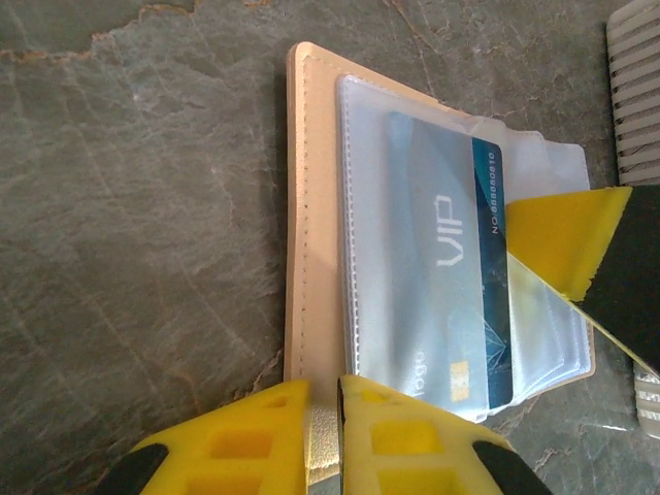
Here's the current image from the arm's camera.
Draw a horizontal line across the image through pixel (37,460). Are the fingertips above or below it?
Above
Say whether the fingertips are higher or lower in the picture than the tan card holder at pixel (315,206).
Lower
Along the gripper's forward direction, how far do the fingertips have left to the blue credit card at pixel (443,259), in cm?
3.4 centimetres
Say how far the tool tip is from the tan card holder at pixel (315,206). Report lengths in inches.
1.8 inches
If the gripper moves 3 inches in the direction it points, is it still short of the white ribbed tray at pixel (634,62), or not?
Yes
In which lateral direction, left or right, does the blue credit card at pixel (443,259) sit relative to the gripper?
Right
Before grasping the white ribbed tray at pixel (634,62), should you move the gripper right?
Yes
